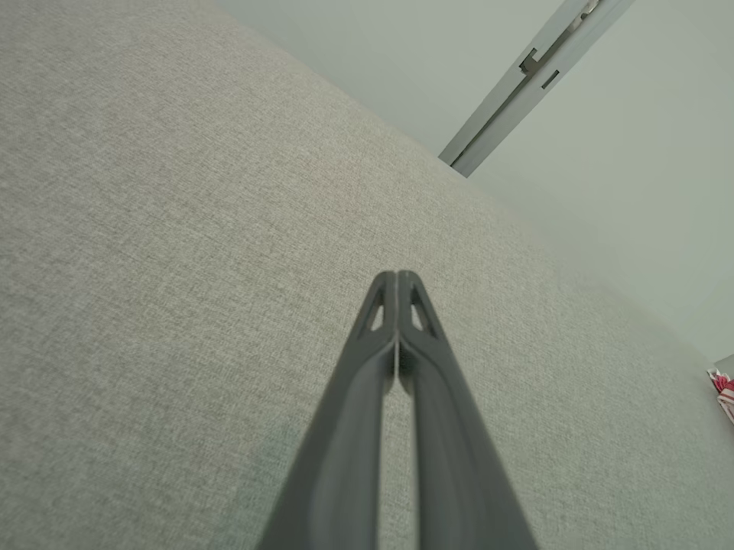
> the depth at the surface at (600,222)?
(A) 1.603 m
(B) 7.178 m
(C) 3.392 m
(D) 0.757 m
(D) 0.757 m
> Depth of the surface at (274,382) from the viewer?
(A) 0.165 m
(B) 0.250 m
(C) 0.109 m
(A) 0.165 m
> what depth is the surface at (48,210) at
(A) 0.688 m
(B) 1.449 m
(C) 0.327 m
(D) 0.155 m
(D) 0.155 m
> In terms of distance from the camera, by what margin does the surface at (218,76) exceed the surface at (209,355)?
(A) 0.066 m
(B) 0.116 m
(B) 0.116 m
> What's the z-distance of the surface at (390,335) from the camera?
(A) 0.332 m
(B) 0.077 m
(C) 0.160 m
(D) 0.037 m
(B) 0.077 m
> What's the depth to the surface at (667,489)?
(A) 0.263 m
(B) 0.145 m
(A) 0.263 m
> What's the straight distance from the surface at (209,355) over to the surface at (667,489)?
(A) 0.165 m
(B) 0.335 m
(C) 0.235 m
(B) 0.335 m
